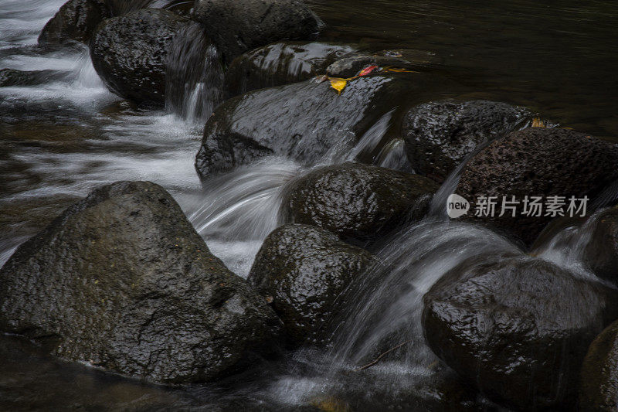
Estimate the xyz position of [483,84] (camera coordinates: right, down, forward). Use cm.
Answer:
(180, -125, 590)

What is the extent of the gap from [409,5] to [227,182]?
615 centimetres

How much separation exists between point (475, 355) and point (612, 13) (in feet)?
28.2

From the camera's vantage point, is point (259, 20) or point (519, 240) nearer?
point (519, 240)

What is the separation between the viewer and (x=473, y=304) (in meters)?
3.25

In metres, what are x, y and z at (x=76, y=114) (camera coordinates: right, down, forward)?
(-3.35, -1.31, 8.29)

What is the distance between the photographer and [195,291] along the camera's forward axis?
11.4ft

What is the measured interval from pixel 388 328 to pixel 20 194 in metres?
4.04

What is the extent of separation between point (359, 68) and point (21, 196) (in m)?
3.72

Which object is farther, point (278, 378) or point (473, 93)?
point (473, 93)

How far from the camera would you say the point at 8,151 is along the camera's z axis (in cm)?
677

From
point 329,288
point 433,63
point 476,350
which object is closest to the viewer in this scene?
point 476,350

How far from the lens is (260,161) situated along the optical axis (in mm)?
5832

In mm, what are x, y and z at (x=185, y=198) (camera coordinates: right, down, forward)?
(-1263, -79, 5891)

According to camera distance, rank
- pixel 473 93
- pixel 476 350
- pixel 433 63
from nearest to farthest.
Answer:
pixel 476 350, pixel 473 93, pixel 433 63

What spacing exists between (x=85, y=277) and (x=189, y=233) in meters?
0.70

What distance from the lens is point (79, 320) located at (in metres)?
3.50

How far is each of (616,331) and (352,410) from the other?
145 centimetres

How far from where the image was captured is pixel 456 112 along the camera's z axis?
476 centimetres

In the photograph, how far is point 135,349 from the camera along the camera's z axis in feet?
11.1

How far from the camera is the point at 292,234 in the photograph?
3936 mm

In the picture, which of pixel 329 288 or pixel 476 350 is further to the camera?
pixel 329 288

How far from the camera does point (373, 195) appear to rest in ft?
14.2
